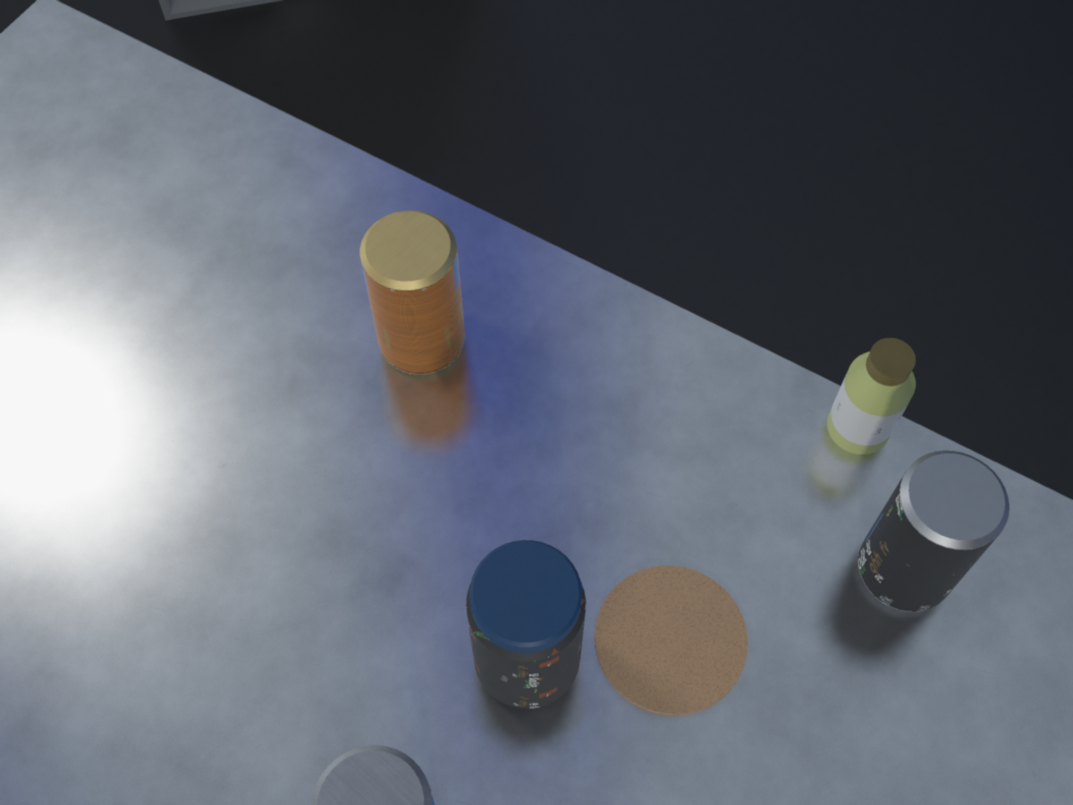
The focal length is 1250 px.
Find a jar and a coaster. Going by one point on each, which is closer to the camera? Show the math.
Jar: at (526, 622), depth ≈ 71.4 cm
Coaster: at (671, 639), depth ≈ 83.9 cm
Compare the depths: 71.4 < 83.9
Answer: jar
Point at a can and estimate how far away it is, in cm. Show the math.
Position in the image: (414, 291)
Edges: (370, 298), (459, 286)
Size in pixels = √((459 - 370)² + (298 - 286)²) = 90 px
Actual size ≈ 6.2 cm
Depth = focal length · actual size / size in pixels = 1250 · 6.2 / 90 = 86.1 cm
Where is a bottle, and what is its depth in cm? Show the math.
Position in the image: (873, 397)
Edges: (843, 380), (903, 410)
Size in pixels = √((903 - 843)² + (410 - 380)²) = 67 px
Actual size ≈ 4.5 cm
Depth = focal length · actual size / size in pixels = 1250 · 4.5 / 67 = 84.0 cm
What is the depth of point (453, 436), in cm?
91.6
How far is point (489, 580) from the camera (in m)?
0.73
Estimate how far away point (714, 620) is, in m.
0.85
